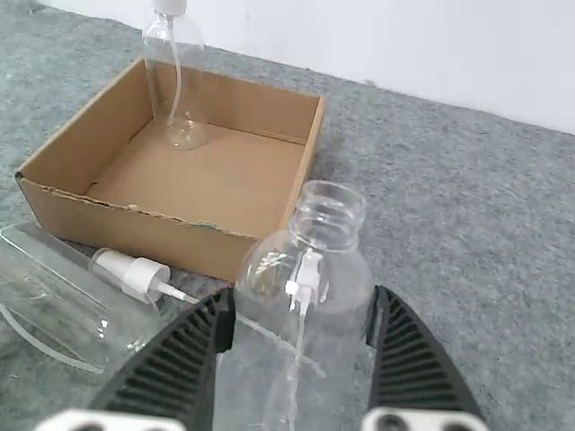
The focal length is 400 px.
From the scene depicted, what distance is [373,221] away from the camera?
30.6 cm

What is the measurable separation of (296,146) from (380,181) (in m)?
0.08

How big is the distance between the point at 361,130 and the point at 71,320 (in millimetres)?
278

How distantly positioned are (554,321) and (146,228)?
26.6cm

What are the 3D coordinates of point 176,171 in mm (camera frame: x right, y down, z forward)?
(-94, -35, 318)

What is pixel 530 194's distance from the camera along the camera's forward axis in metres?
0.35

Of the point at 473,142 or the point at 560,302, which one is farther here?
the point at 473,142

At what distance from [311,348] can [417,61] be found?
1.220ft

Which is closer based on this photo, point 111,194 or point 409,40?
point 111,194

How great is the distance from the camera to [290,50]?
440 mm

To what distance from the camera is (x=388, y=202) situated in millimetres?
321

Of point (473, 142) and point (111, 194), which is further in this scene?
point (473, 142)

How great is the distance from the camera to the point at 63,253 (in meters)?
0.24

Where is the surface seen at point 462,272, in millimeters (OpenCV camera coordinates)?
(116, 39, 283)

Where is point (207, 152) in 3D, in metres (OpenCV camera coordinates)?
(-0.074, -0.053, 0.338)

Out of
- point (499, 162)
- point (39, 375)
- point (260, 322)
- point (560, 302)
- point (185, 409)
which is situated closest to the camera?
point (185, 409)

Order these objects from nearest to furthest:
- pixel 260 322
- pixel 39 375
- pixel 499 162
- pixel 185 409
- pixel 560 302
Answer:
pixel 185 409 < pixel 260 322 < pixel 39 375 < pixel 560 302 < pixel 499 162

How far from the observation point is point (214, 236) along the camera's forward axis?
0.23 meters

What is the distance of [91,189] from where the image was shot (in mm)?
295

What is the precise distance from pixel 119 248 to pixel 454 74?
356 millimetres

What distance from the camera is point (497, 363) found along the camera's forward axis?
0.24 meters

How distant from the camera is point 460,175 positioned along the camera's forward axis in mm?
353

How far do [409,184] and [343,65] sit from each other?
6.86 inches
